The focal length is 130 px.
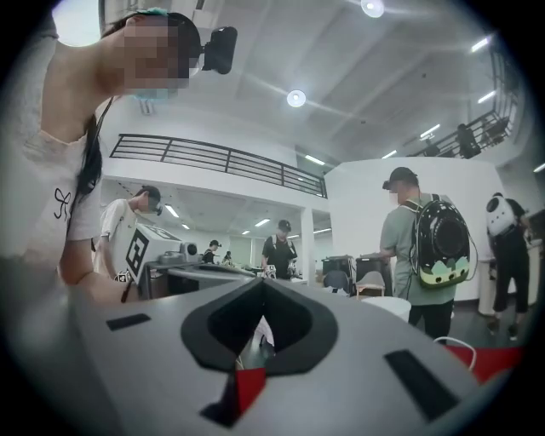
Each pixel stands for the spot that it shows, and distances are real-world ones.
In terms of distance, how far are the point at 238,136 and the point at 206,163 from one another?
1251 mm

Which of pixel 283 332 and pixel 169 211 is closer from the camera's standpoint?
pixel 283 332

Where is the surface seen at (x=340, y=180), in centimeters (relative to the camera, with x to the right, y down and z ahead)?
(181.5, -95.7, 305.7)

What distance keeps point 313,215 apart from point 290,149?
2.190m

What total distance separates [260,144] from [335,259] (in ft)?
11.209

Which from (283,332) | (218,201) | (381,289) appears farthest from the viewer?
(218,201)

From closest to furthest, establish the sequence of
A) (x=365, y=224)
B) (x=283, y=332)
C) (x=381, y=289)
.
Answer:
(x=283, y=332)
(x=381, y=289)
(x=365, y=224)

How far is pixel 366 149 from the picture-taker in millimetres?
3953

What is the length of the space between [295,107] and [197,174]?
10.605 feet

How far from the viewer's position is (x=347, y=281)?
1723 mm

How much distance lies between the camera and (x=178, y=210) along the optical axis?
3937 millimetres

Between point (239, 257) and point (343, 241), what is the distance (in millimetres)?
4124

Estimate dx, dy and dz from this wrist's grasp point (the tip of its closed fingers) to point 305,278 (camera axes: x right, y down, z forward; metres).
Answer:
(0.822, 1.373, 2.708)

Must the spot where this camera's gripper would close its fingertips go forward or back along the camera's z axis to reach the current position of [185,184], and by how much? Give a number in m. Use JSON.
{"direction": "forward", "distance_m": 2.174}

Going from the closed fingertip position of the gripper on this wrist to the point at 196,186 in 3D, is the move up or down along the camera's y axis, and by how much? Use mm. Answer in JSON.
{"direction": "up", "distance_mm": 671}

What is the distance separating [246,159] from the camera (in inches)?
117.67

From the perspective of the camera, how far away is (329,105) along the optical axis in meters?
2.811

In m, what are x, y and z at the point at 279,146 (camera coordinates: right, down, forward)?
(0.274, -2.136, 3.595)

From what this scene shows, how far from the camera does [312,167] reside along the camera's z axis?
4.244 m

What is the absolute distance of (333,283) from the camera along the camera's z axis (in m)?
1.894

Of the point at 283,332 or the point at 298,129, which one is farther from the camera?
the point at 298,129

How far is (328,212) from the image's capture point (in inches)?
132.08

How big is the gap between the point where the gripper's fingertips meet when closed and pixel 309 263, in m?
3.071

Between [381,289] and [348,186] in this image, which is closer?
[381,289]

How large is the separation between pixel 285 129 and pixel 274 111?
0.677 meters

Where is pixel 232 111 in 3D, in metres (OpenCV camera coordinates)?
(-1.096, -3.072, 3.045)

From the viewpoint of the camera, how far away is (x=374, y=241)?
83.88 inches
